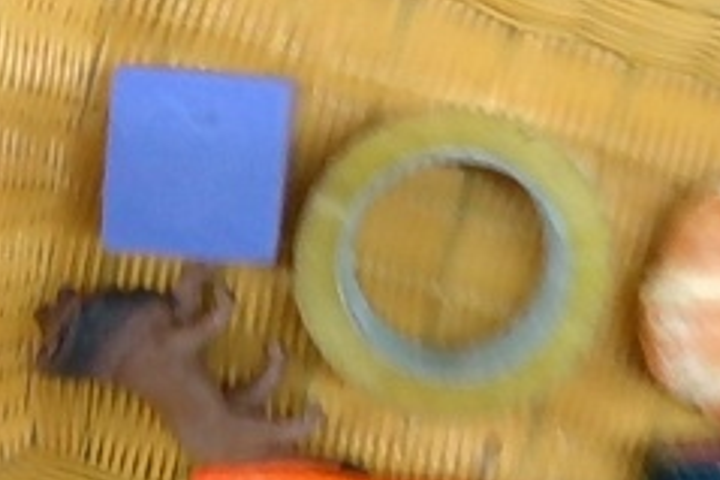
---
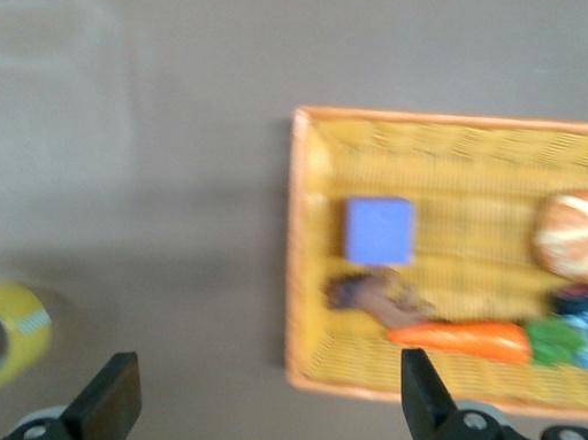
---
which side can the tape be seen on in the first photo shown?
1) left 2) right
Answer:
2
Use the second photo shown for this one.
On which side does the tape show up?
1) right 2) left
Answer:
2
